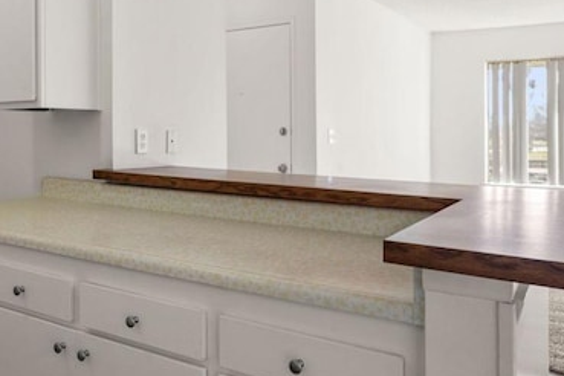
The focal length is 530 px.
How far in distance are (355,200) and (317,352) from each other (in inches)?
24.3

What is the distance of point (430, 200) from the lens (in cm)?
155

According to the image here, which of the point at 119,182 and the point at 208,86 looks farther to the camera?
the point at 208,86

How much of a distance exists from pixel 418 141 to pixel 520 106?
1.27m

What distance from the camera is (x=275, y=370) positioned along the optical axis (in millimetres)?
1198

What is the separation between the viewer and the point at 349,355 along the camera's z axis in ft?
3.66

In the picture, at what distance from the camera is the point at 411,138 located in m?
5.82

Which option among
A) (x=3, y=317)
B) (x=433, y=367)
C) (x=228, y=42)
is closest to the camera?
(x=433, y=367)

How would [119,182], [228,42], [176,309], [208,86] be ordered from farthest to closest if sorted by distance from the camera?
[228,42] → [208,86] → [119,182] → [176,309]

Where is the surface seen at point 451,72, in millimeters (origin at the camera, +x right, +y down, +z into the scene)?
(2056, -1412, 6421)

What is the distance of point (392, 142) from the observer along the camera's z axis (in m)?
5.16

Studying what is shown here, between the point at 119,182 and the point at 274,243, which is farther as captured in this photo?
the point at 119,182

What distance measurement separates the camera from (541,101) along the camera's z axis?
19.8 ft

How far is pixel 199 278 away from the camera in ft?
4.18

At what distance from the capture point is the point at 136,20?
2.26 metres

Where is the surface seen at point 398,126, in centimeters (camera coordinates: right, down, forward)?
(116, -63, 535)

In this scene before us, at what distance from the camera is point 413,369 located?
1071 mm

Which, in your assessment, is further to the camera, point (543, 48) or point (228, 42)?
point (543, 48)

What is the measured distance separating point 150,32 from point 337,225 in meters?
1.29

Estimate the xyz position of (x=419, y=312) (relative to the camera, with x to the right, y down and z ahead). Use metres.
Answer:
(0.26, 0.23, 1.04)

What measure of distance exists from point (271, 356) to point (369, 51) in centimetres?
373

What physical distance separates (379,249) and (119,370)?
765 mm

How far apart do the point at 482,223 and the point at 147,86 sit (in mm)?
1662
